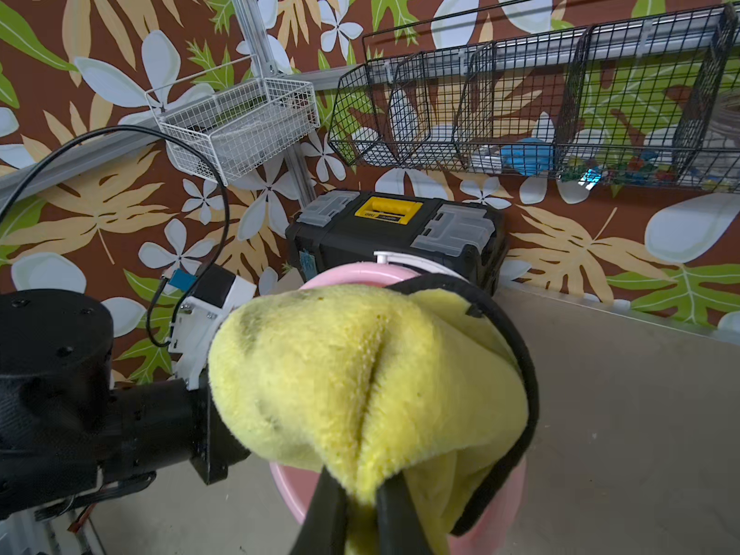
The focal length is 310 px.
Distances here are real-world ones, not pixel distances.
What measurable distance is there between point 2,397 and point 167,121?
1.852ft

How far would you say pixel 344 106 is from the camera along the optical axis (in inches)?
26.16

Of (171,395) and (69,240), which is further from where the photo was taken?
(69,240)

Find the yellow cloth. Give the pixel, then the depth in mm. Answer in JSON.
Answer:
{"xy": [346, 375], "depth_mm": 75}

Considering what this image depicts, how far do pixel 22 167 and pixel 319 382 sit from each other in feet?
2.067

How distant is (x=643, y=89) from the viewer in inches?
16.22

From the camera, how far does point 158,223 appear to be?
595mm

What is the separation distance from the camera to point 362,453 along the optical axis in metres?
0.070

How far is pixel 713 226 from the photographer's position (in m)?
0.461

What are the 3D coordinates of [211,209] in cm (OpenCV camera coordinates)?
(-35.7, -14.3, 67.9)

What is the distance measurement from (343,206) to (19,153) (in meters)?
0.506

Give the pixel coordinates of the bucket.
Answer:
(346, 278)

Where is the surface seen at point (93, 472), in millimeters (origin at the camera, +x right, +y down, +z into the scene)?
(-167, 109, 179)

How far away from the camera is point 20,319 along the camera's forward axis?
14.7 cm

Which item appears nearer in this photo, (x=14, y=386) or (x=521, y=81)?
(x=14, y=386)

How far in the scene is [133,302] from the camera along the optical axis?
1.934ft

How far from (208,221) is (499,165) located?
595 millimetres

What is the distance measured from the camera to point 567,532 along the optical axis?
14.53 inches

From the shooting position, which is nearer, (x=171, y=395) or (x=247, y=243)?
(x=171, y=395)

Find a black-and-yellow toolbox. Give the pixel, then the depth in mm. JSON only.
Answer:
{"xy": [394, 225], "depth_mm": 564}
